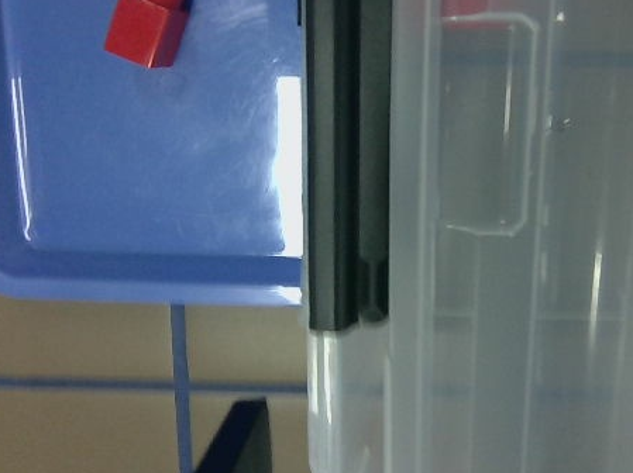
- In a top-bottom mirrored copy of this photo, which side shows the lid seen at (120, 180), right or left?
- Left.
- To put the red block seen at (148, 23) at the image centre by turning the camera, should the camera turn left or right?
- Left.
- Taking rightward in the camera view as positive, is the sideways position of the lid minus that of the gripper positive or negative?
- Negative.
